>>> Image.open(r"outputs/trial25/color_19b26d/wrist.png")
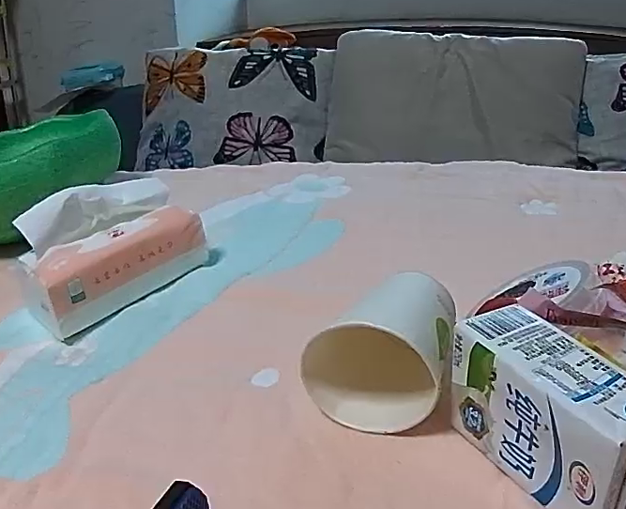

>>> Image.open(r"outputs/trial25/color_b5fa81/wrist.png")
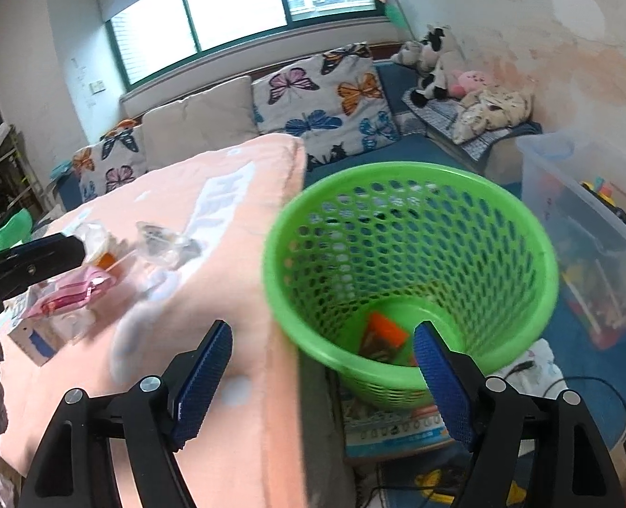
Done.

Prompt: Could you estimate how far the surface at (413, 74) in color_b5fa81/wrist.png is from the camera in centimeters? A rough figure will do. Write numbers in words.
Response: one hundred twelve centimetres

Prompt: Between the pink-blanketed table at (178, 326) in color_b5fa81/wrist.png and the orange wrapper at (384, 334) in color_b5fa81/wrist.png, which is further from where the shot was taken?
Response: the orange wrapper

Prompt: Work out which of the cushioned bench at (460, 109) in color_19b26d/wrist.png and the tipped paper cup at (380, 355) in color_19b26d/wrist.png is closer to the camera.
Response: the tipped paper cup

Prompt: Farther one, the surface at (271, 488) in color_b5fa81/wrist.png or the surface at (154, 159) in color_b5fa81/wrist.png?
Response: the surface at (154, 159) in color_b5fa81/wrist.png

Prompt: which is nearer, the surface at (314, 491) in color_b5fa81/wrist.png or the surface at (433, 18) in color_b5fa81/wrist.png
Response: the surface at (314, 491) in color_b5fa81/wrist.png

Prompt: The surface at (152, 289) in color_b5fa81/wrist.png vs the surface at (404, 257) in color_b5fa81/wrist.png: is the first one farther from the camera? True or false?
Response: false

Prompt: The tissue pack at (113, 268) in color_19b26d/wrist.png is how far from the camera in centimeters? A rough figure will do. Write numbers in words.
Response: forty-six centimetres

